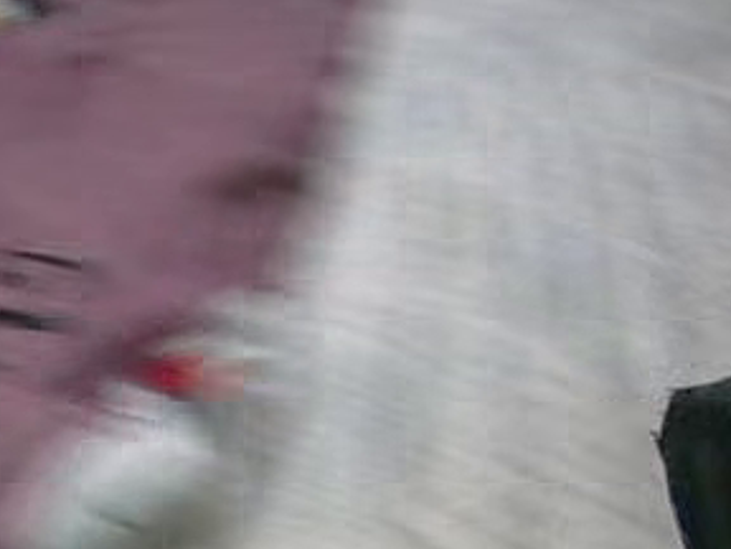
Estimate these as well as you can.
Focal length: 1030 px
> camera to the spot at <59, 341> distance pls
About 0.37 metres
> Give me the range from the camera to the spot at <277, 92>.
About 0.58 metres
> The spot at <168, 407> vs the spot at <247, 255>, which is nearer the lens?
The spot at <168, 407>
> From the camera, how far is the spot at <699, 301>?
About 0.48 metres
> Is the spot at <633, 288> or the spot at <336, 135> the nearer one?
The spot at <633, 288>
